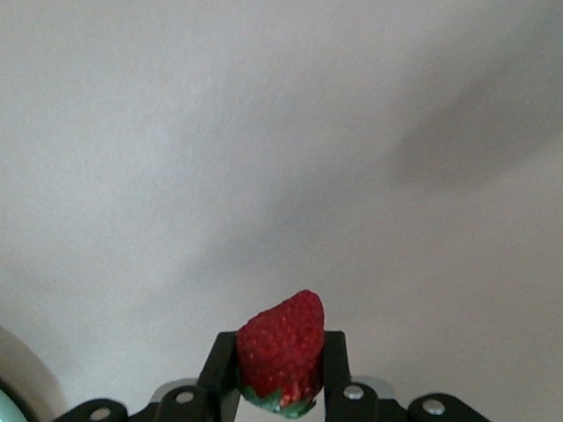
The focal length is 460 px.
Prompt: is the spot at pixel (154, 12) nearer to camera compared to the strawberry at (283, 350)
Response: Nope

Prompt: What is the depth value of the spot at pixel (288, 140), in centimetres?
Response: 23.1 centimetres

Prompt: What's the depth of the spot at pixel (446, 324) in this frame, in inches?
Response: 10.3 inches

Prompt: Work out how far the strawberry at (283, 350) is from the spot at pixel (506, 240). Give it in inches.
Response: 5.6 inches

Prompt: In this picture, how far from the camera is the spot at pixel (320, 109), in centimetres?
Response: 21.9 centimetres

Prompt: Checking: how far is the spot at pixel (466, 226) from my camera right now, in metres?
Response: 0.230 metres

